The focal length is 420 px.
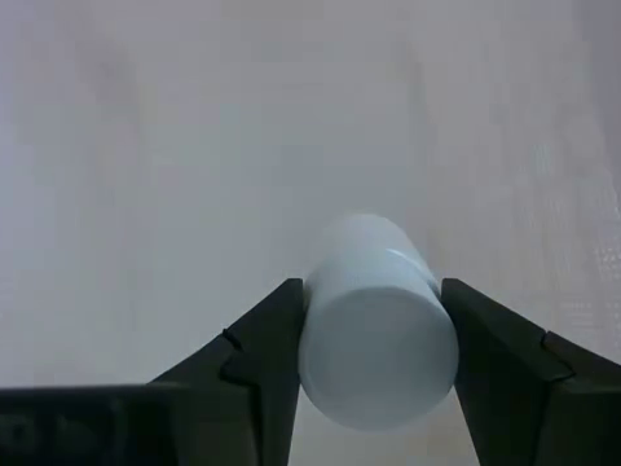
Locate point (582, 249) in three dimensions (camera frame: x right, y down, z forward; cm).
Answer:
(17.8, 1.1, 26.0)

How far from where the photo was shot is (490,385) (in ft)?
0.25

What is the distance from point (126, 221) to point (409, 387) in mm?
273

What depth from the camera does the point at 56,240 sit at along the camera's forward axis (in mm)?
314

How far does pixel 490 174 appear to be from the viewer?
27.5cm

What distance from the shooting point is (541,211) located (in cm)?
26.2

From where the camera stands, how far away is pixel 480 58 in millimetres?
288

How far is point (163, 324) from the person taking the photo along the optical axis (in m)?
0.30

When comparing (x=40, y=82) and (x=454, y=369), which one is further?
(x=40, y=82)

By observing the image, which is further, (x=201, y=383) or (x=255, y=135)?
(x=255, y=135)

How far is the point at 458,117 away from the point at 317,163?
0.346 ft

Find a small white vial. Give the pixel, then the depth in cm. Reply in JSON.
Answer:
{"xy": [377, 325], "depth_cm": 8.9}

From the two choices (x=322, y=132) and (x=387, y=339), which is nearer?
(x=387, y=339)

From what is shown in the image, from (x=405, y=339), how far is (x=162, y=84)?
0.979 ft

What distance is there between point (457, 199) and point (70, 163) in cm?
28.4

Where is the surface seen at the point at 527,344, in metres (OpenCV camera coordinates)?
(0.037, 0.019, 0.069)

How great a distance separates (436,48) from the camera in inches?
11.59

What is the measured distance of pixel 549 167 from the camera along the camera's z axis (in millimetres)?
270
